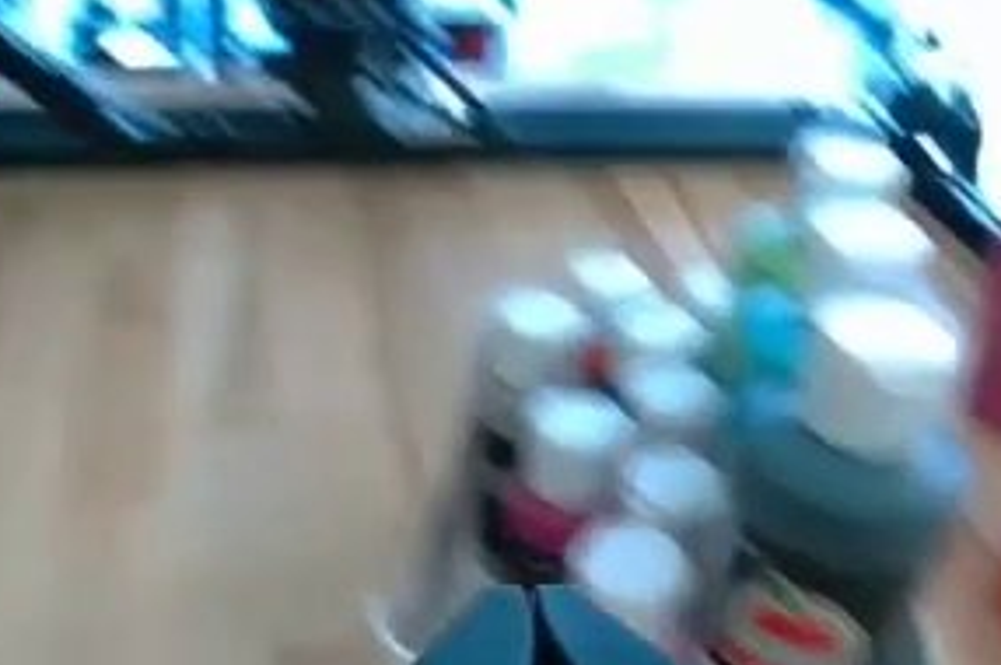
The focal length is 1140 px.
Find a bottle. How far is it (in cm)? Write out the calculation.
Position in the image: (852, 470)
Opposite edges: (732, 477), (955, 522)
Span in the image = √((955 − 732)² + (522 − 477)²) = 227 px
Actual span ≈ 4.6 cm
Depth = focal length × actual span ÷ span in the image = 1140 × 4.6 ÷ 227 = 23.1 cm
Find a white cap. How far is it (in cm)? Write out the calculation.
Position in the image: (883, 341)
Opposite edges: (872, 457), (891, 297)
Span in the image = √((891 − 872)² + (457 − 297)²) = 161 px
Actual span ≈ 3.4 cm
Depth = focal length × actual span ÷ span in the image = 1140 × 3.4 ÷ 161 = 24.1 cm
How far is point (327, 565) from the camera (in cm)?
41.3
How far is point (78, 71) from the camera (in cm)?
68.1
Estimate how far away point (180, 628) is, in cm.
38.5
